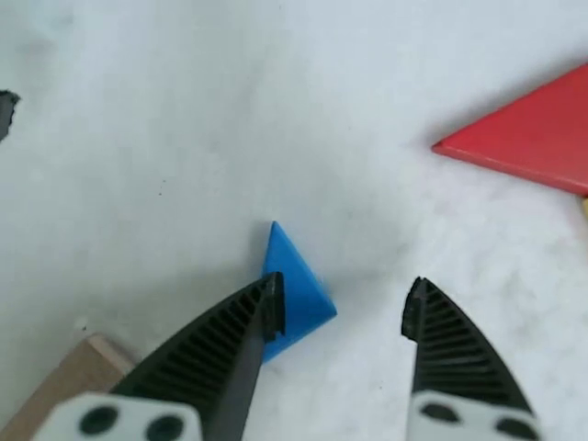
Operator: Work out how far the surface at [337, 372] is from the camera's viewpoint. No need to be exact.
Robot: 0.13 m
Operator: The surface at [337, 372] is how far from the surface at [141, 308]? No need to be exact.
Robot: 0.07 m
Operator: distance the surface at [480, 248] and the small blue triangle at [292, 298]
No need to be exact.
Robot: 0.06 m
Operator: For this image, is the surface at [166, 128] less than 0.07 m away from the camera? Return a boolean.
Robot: false
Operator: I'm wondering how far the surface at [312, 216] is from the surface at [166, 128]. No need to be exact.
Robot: 0.05 m
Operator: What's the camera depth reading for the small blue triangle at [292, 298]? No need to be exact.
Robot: 0.13 m
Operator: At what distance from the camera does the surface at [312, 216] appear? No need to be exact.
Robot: 0.13 m
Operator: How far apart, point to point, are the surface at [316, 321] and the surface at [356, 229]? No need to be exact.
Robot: 0.03 m
